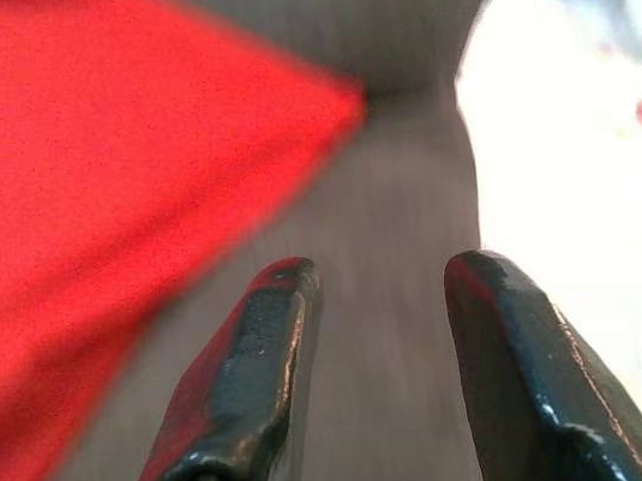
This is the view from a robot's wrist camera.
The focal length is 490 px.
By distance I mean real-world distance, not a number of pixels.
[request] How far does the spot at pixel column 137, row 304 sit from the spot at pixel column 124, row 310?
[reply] Approx. 0.3 inches
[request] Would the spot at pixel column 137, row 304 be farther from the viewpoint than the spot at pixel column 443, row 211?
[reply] No
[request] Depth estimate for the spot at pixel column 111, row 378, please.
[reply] Approx. 11.2 inches
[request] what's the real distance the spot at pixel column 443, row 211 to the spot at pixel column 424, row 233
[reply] Approx. 1.6 inches
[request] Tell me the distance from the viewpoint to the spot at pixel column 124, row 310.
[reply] Approx. 11.3 inches
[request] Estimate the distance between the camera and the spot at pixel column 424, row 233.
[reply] Approx. 14.9 inches
